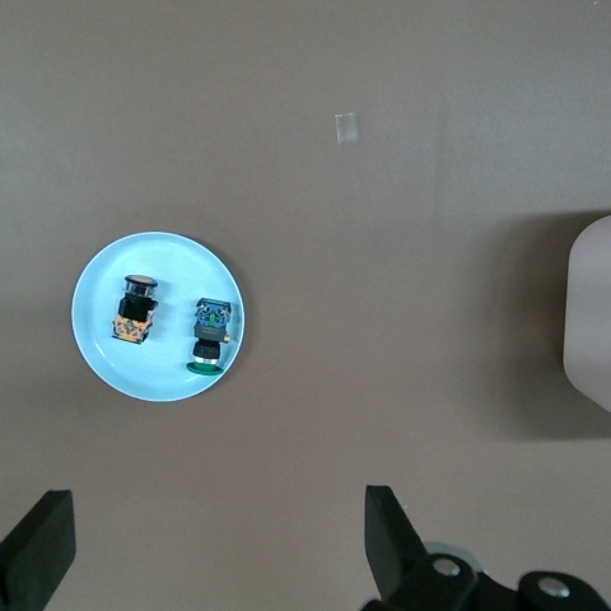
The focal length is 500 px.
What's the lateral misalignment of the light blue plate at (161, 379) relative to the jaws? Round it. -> Best guess: 9cm to the left.
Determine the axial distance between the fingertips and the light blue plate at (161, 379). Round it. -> About 38cm, forward only.
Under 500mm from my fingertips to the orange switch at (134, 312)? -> Yes.
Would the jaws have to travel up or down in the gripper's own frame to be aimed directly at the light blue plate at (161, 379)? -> It's down in the gripper's frame.
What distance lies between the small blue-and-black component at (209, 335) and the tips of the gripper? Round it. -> approx 35cm
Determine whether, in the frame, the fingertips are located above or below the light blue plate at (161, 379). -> The fingertips appear below the light blue plate at (161, 379) in the frame.
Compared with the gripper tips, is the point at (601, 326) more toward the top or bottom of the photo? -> The point at (601, 326) is nearer the top of the photo than the gripper tips.
